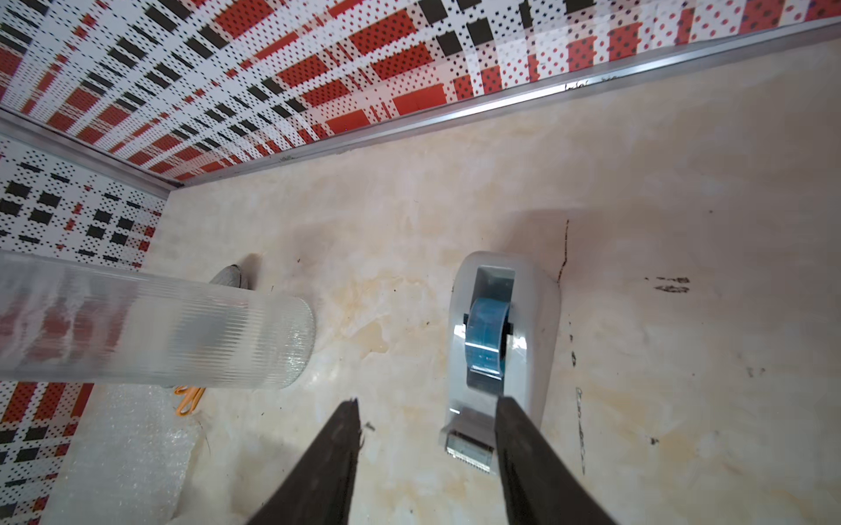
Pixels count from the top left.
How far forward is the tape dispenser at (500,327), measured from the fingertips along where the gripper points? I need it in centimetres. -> 6.3
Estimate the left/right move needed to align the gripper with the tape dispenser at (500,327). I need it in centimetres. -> right 4.0
